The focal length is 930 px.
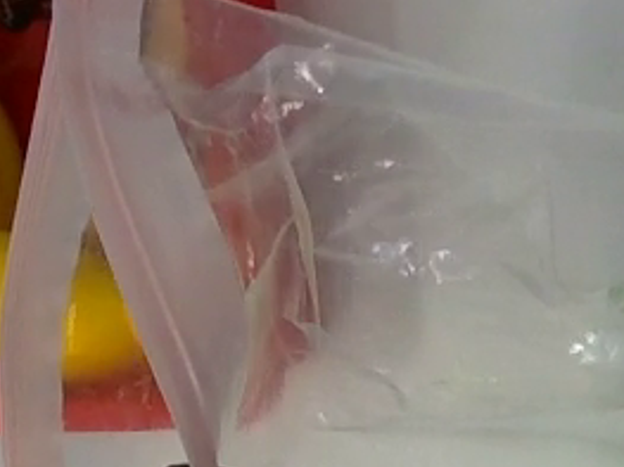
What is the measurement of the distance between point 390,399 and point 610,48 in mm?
154

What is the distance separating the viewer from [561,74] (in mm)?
355

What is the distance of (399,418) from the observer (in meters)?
0.382

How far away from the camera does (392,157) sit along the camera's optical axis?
0.370m

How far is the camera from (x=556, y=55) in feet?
1.168

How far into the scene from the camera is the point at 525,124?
0.358 metres

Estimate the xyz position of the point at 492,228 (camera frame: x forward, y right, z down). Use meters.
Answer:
(0.357, 0.066, -0.001)

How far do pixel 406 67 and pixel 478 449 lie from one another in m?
0.152

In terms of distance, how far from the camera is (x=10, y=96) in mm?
487

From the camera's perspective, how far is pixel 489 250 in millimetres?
357

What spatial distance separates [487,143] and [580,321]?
0.244ft

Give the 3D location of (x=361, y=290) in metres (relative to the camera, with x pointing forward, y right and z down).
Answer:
(0.376, 0.019, 0.023)

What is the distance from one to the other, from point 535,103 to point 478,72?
1.03 inches

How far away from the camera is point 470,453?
0.370 m

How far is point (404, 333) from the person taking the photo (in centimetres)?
37.4

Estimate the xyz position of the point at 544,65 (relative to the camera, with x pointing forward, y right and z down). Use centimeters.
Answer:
(35.8, 8.3, -6.0)
